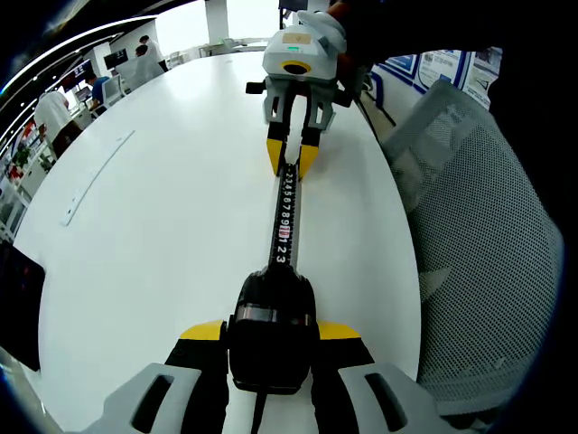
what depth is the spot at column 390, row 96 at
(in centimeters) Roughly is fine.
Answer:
The distance between the lens and the spot at column 390, row 96 is 171 cm.
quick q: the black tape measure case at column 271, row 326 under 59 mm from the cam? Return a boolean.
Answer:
false
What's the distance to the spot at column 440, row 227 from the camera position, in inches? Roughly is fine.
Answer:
The depth of the spot at column 440, row 227 is 8 in.
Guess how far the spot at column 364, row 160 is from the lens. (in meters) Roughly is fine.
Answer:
The spot at column 364, row 160 lies at roughly 0.28 m from the camera.
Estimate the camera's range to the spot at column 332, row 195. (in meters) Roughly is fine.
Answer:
The range from the camera to the spot at column 332, row 195 is 0.24 m.
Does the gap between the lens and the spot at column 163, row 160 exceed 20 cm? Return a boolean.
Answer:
true
